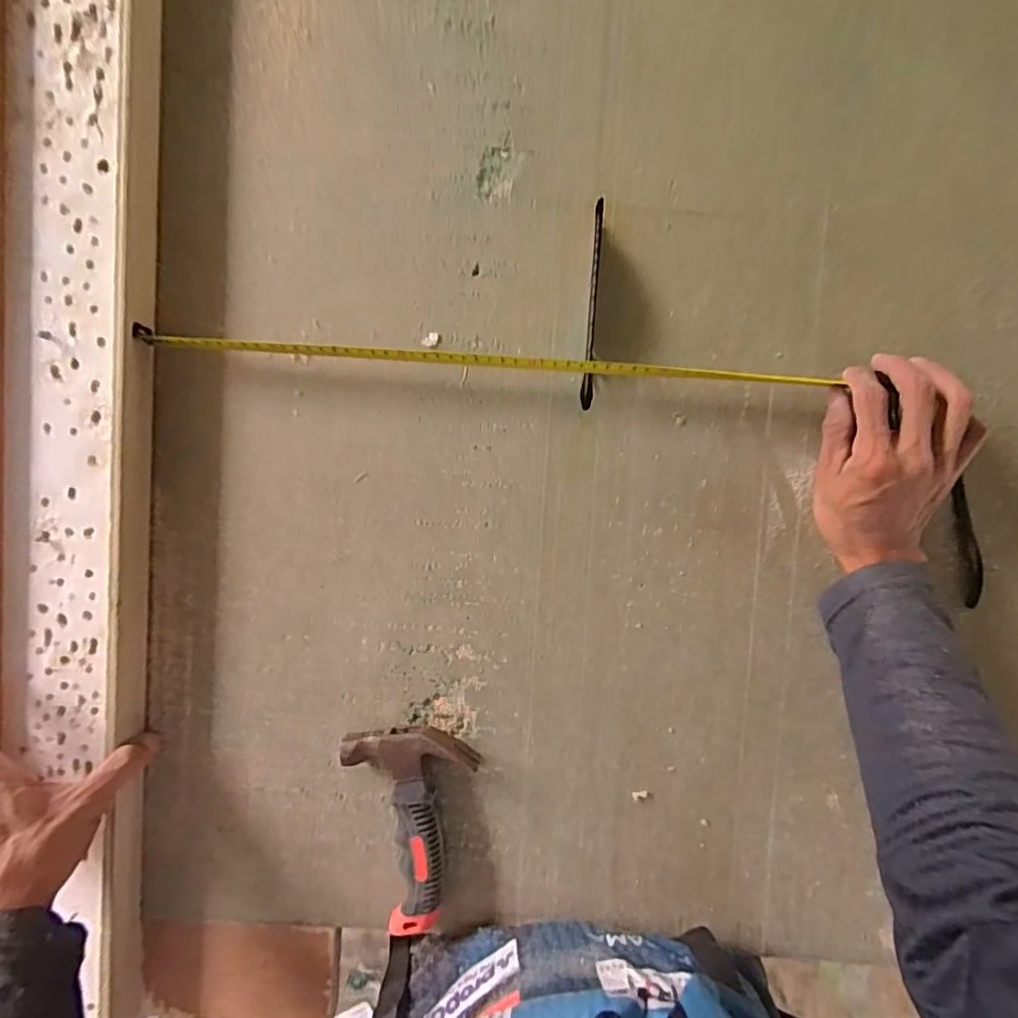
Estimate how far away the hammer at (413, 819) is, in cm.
46.0
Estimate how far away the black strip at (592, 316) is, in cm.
44.3
